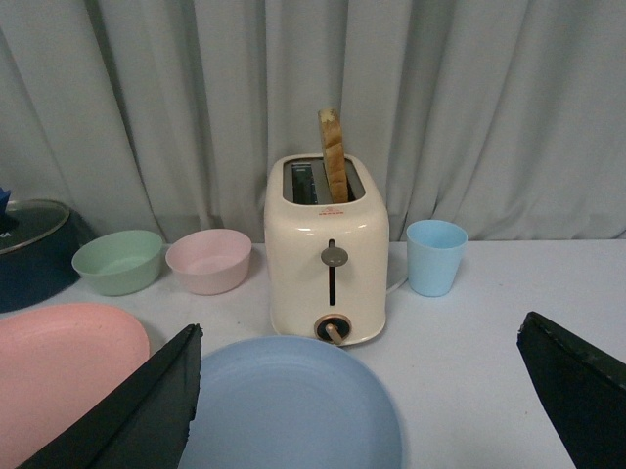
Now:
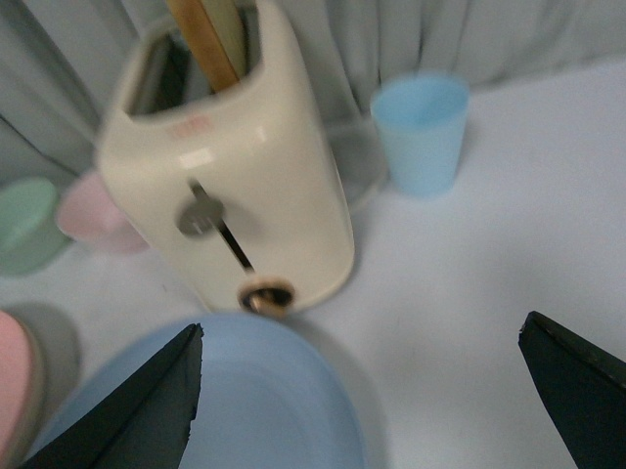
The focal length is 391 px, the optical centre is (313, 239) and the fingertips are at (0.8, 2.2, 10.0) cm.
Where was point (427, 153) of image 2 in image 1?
[438, 266]
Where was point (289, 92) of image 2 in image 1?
[381, 208]
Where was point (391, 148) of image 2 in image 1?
[416, 258]
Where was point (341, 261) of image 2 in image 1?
[380, 319]
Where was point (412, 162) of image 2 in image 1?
[427, 270]
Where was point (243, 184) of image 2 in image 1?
[354, 249]
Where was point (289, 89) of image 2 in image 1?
[381, 207]
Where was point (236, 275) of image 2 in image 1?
[323, 305]
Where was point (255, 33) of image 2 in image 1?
[352, 175]
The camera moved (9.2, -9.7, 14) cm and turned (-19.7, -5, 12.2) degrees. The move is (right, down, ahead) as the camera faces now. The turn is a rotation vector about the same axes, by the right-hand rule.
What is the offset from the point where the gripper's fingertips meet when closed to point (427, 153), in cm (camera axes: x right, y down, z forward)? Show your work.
Same point in image 1: (438, 266)
Lens distortion: small
Corrected for the turn = (438, 266) rotated by (19.7, 5, -12.2) degrees = (472, 94)
Disparity in y = 94 - 153 = -59 px
Pixels from centre = 94 - 239 = -145 px
Depth = (focal length × move down - pixels from centre × move ahead) / disparity = (391 × (-9.7) - (-145) × 14) / (-59) = (-3792.7 - (-2030)) / (-59) = -1762.7 / (-59) = 29.9 cm
Right of the camera = (x - centre x) × depth / focal length = (427 - 313) × 29.9 / 391 = 8.7 cm
Down from the camera = (y - centre y) × depth / focal length = (153 - 239) × 29.9 / 391 = -6.6 cm
Offset = (right, down, depth) - fingertips = (8.7, -6.6, 29.9) - (0.8, 2.2, 10.0) = (7.9, -8.8, 19.9) cm
Between the fingers? no
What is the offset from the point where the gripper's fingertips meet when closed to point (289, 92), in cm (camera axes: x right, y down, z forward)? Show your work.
Same point in image 1: (381, 208)
Lens distortion: small
Corrected for the turn = (381, 208) rotated by (19.7, 5, -12.2) degrees = (401, 42)
Disparity in x = 401 - 289 = 112 px
Pixels from centre = 401 - 313 = 88 px
Depth = (focal length × move right - pixels from centre × move ahead) / disparity = (391 × 9.2 - 88 × 14) / 112 = (3597.2 - 1232) / 112 = 2365.2 / 112 = 21.1 cm
Right of the camera = (x - centre x) × depth / focal length = (289 - 313) × 21.1 / 391 = -1.3 cm
Down from the camera = (y - centre y) × depth / focal length = (92 - 239) × 21.1 / 391 = -7.9 cm
Offset = (right, down, depth) - fingertips = (-1.3, -7.9, 21.1) - (0.8, 2.2, 10.0) = (-2.1, -10.1, 11.1) cm
Between the fingers? no
